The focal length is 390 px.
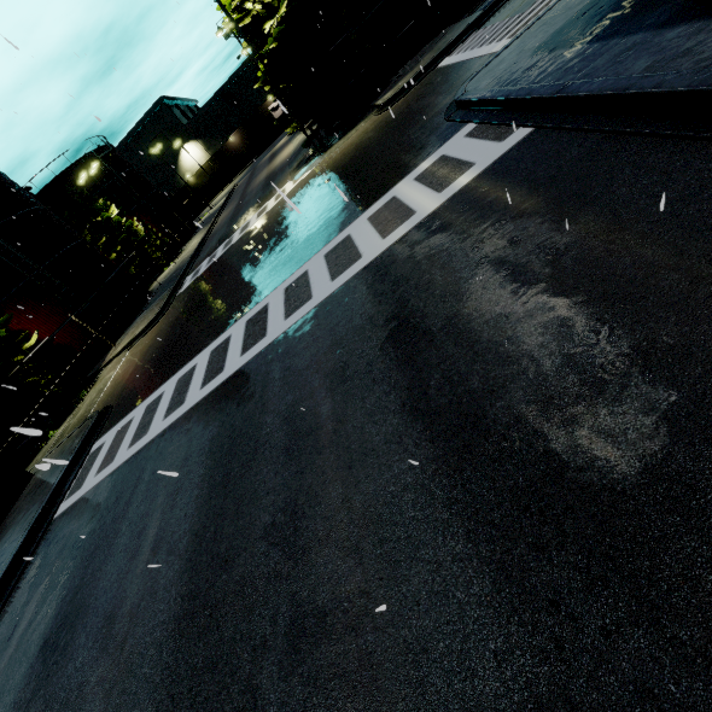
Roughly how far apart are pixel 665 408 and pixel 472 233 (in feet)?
13.0

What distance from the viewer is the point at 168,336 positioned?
16.3m

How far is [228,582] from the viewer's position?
14.5 ft

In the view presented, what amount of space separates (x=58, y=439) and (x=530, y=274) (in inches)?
780

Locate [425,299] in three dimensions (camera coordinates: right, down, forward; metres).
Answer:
(1.00, -0.81, 5.67)

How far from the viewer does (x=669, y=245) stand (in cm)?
370

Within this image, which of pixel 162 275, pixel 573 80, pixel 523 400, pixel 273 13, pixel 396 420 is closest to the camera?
pixel 523 400

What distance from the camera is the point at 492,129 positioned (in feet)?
26.9

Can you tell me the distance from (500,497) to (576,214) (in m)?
3.65

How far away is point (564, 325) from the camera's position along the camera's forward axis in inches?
151

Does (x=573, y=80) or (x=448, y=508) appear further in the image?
(x=573, y=80)

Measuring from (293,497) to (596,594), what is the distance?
3.21m

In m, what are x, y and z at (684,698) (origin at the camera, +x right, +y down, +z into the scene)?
(1.62, 1.69, 1.92)

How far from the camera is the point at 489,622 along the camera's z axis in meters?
2.62

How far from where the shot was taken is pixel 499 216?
5878mm

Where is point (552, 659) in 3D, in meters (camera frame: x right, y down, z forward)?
(1.16, 1.81, 2.30)

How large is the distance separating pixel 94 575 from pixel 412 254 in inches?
313

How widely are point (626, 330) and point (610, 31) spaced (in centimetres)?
683

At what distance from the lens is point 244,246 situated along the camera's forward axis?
1850 centimetres

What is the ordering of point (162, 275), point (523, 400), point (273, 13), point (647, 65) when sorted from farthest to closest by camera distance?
1. point (162, 275)
2. point (273, 13)
3. point (647, 65)
4. point (523, 400)

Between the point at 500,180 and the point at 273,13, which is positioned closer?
the point at 500,180

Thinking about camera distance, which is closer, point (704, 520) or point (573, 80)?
point (704, 520)

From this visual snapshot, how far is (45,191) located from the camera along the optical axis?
36.8 metres
